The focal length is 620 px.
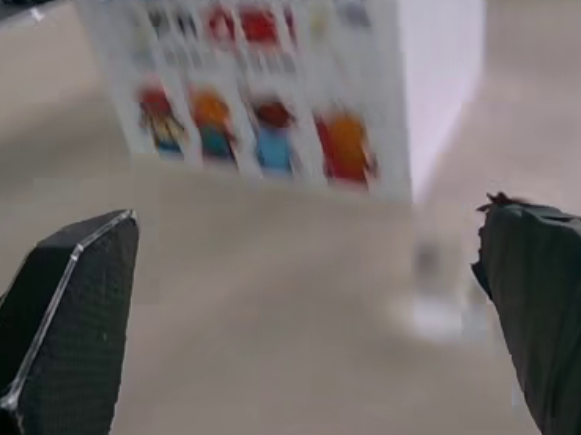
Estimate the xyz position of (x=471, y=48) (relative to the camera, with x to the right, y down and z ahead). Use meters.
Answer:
(0.085, -0.080, 0.294)

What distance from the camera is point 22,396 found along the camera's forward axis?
0.197 ft

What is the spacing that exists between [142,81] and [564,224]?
236 millimetres

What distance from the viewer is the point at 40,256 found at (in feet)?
0.249

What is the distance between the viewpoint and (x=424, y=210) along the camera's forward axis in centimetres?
25.6

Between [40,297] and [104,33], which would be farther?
[104,33]

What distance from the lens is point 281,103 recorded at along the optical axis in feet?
0.839

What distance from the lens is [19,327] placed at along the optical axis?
0.216 feet

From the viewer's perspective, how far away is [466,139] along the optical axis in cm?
28.2

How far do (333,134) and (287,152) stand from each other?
0.026 m

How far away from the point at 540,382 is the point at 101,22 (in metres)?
0.250

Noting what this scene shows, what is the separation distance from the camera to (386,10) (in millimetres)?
213

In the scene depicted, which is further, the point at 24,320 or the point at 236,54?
the point at 236,54

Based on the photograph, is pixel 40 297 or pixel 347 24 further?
pixel 347 24

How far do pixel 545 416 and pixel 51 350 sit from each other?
0.207ft

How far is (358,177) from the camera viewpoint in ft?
0.867

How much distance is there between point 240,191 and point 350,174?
0.055 metres

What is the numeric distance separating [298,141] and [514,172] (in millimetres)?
90

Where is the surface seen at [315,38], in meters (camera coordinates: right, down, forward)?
(0.009, -0.067, 0.231)

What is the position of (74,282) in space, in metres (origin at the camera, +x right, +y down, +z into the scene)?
(-0.026, 0.008, 0.074)

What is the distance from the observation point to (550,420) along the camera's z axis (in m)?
0.084
